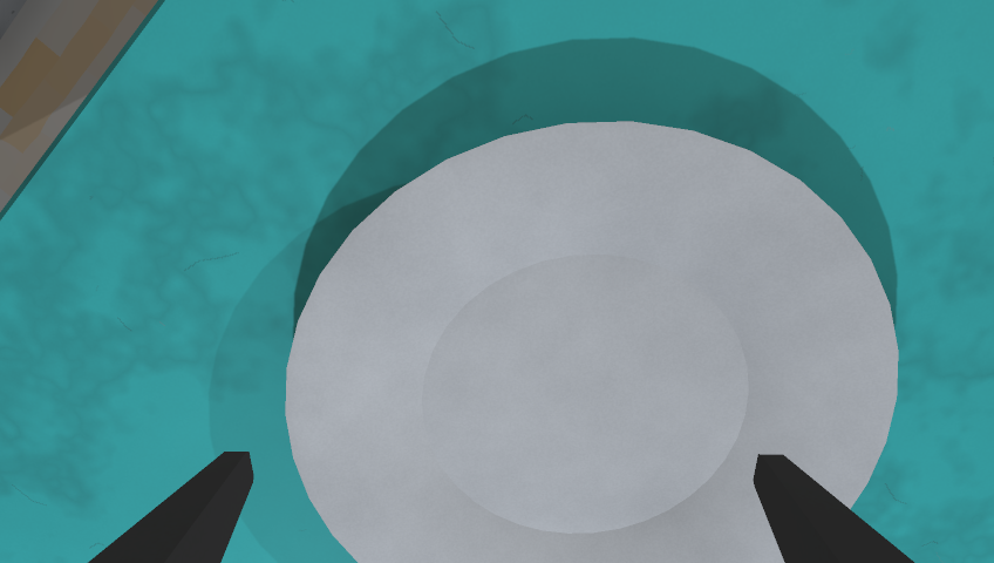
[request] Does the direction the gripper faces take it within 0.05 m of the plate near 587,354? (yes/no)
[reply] Yes
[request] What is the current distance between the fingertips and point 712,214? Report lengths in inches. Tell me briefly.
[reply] Point 712,214 lies roughly 3.6 in from the fingertips.
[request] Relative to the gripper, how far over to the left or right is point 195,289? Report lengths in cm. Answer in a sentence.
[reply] Seen from the wrist camera, point 195,289 is offset from the fingertips by 9.4 cm left.
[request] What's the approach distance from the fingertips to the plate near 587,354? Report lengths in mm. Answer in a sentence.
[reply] To be level with the plate near 587,354, the gripper must still advance 72 mm.
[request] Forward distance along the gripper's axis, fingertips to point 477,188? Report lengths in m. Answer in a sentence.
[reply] The remaining forward travel before the fingers are even with point 477,188 is 0.063 m.
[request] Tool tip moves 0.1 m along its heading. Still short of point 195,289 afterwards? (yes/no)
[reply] No
